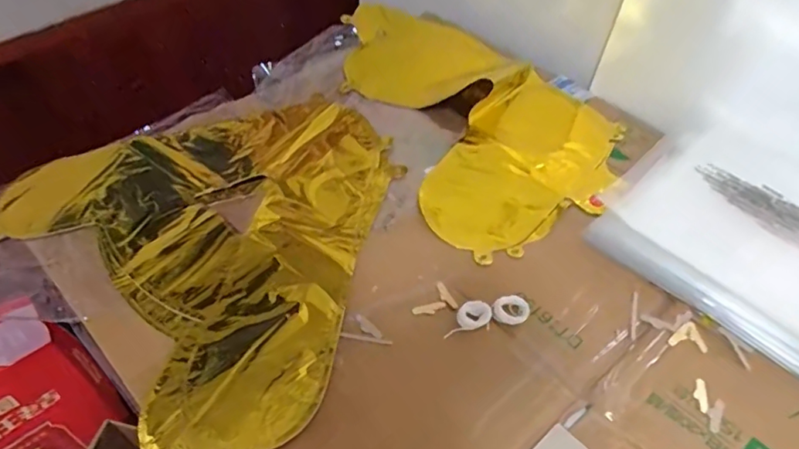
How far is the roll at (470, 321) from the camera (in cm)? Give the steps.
Edge pixels: (443, 336), (489, 322)
Real size: about 3.8 cm
Size in pixels = sqrt((489 - 443)^2 + (336 - 322)^2) = 48 px
Focal length: about 520 px
Depth = focal length * real size / size in pixels = 520 * 3.8 / 48 = 41.2 cm
